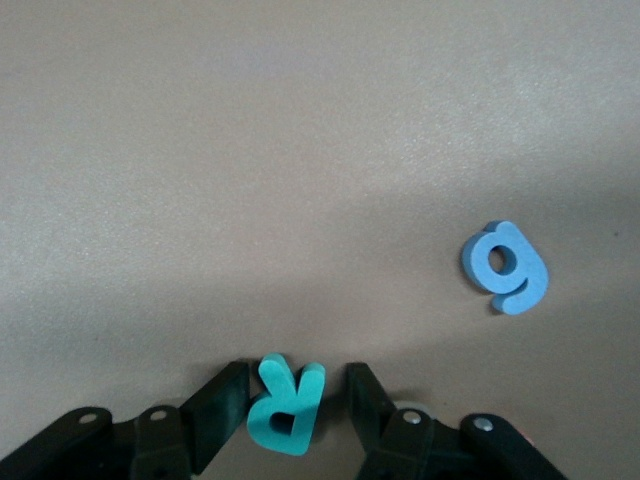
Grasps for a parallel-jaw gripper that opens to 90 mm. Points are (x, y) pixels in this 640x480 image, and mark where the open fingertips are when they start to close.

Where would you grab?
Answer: [[227, 388], [345, 415]]

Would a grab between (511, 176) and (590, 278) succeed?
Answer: No

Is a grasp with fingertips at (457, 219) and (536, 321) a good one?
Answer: Yes

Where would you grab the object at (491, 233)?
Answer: [[453, 303], [549, 231]]

